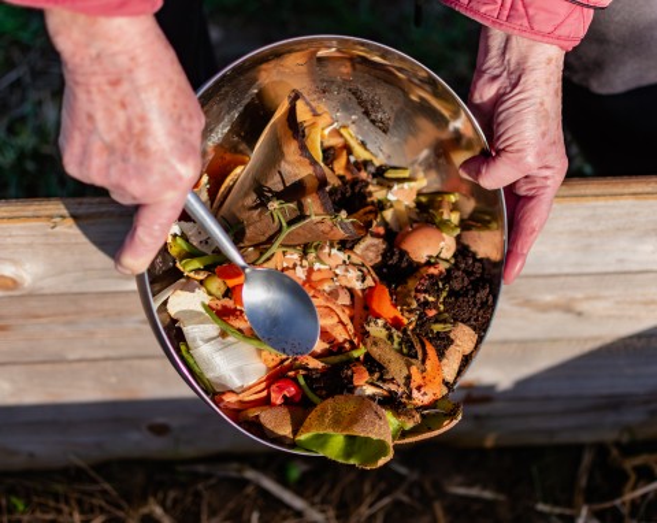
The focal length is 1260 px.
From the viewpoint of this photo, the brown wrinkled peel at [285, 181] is 766 millimeters away.
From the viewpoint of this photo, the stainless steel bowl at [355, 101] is 817 millimeters away.
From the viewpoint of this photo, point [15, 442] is 1027 millimeters away.
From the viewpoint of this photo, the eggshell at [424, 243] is 790 millimeters away.
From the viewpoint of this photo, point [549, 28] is 750 millimeters away.
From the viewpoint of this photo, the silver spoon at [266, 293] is 751 millimeters away.
